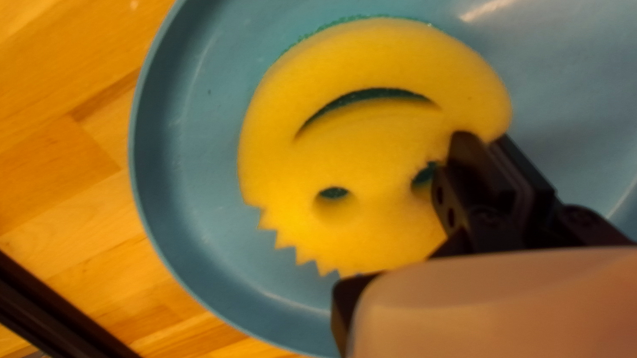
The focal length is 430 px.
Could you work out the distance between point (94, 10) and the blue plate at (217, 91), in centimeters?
5.4 centimeters
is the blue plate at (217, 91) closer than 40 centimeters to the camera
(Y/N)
Y
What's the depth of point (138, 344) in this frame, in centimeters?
28.0 centimeters
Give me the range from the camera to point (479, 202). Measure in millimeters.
124 millimeters
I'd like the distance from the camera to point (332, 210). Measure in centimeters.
17.9 centimeters
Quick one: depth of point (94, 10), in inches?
6.3 inches
